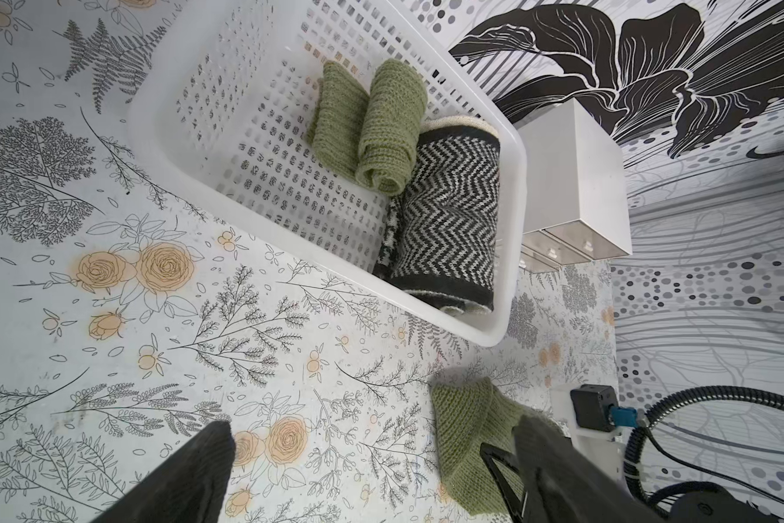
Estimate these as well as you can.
The black-and-white zigzag knit roll @ (441, 268) - right of the hand or not? Write 1 for yes and 0 for no. Answer: 1
the move, not forward, that aims the claw at the white perforated basket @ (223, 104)? Answer: Left: 0.127 m, up: 0.088 m.
how far forward along the gripper's pointing direction is the white perforated basket relative to the finger tips Answer: 0.226 m.
Along the approach direction, how far is the black-and-white zigzag knit roll @ (441, 268) past the fingertips? Answer: 0.192 m.
